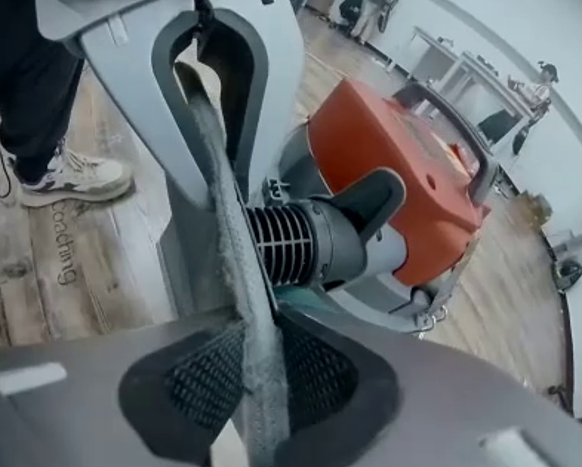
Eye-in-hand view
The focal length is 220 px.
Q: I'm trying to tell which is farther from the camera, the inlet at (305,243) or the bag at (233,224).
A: The inlet
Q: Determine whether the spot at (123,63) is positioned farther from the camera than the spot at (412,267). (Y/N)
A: N
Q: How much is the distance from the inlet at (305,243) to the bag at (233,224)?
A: 0.049 m
